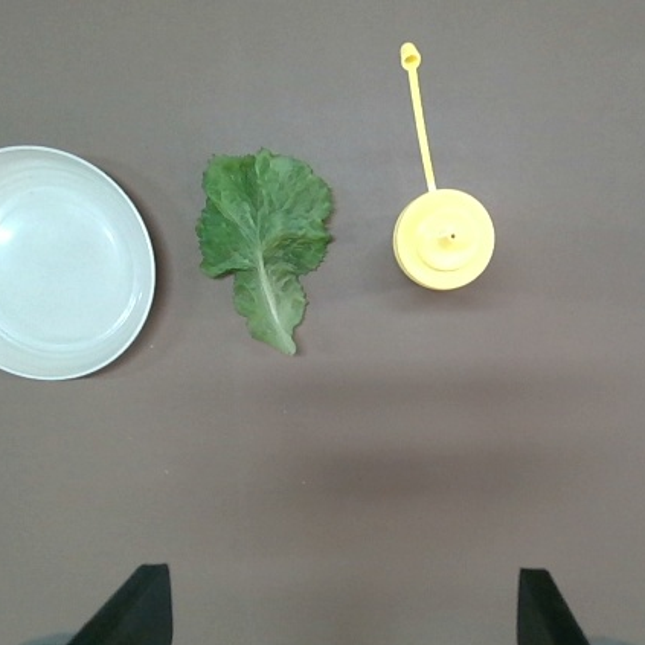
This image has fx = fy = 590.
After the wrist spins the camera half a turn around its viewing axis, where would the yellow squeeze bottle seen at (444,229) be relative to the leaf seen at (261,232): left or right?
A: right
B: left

B: left

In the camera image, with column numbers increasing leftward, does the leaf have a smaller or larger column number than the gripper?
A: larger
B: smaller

A: larger

